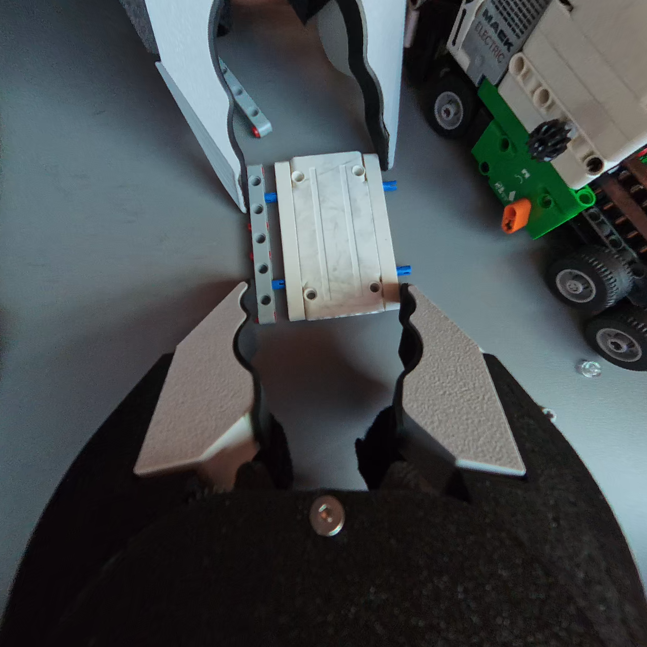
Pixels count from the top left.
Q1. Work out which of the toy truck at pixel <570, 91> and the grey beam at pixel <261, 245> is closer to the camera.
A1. the toy truck

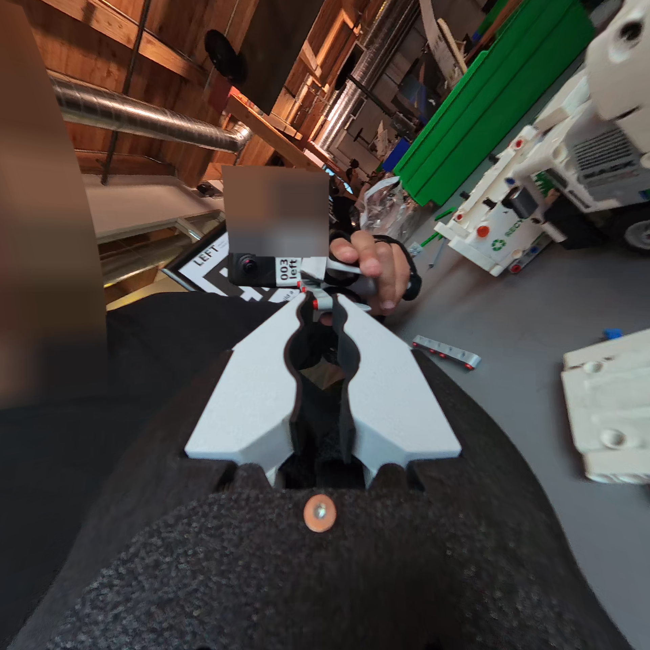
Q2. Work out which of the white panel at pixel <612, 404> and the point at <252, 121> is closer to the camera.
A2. the white panel at pixel <612, 404>

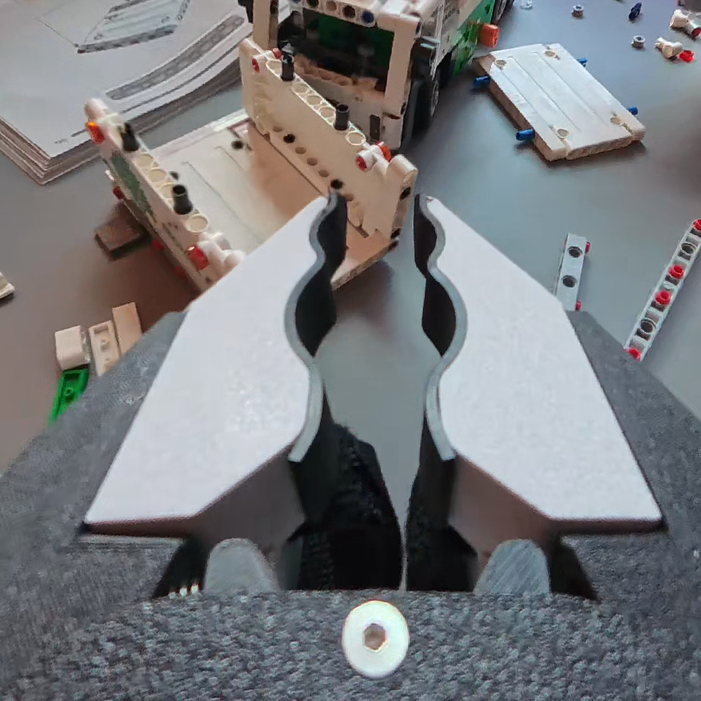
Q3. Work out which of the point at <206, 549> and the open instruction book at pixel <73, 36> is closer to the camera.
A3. the point at <206, 549>

